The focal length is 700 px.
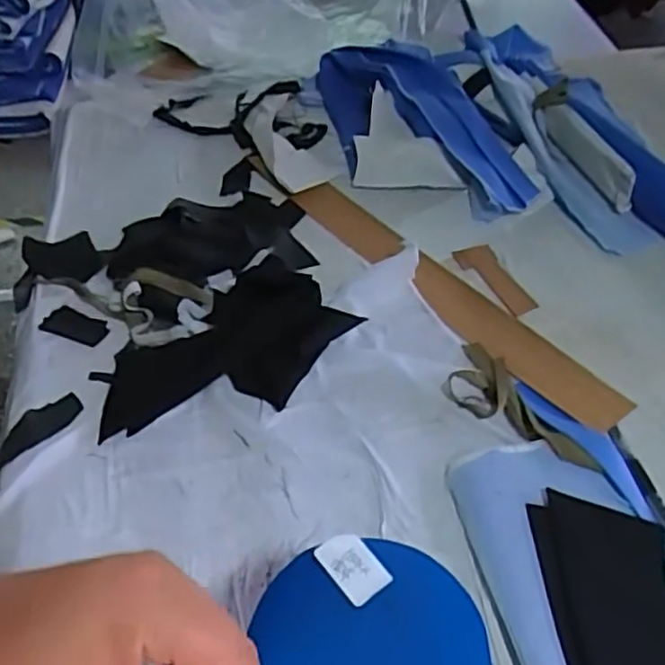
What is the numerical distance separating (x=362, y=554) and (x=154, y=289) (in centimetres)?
37.8

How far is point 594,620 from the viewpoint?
1.485 feet

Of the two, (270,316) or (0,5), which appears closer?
(270,316)

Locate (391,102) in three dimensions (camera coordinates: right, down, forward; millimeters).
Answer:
(72, -282, 859)

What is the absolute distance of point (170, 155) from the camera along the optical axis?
819mm

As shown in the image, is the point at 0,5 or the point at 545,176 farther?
the point at 0,5

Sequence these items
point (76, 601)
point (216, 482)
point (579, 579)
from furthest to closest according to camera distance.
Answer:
point (216, 482), point (579, 579), point (76, 601)

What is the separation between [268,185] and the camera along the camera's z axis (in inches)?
31.17

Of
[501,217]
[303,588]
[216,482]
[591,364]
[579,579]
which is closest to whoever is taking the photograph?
[303,588]

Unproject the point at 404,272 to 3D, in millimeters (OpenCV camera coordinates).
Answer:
(69, -57, 667)

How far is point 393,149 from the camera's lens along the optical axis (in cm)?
81.7

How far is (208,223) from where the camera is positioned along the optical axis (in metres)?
0.724

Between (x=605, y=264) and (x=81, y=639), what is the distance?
612 millimetres

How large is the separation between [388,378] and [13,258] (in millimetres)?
1804

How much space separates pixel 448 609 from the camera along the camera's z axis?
0.343 meters

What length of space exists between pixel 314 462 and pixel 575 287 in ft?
1.034

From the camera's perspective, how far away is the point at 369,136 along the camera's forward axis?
2.676ft

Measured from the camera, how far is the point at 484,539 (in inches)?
19.42

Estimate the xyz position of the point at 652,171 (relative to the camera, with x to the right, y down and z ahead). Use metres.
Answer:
(0.352, -0.177, 0.768)

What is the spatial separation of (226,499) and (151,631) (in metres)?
0.295

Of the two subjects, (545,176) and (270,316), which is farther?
(545,176)

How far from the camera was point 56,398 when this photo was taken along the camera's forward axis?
0.592 m

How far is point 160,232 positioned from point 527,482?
1.379 feet
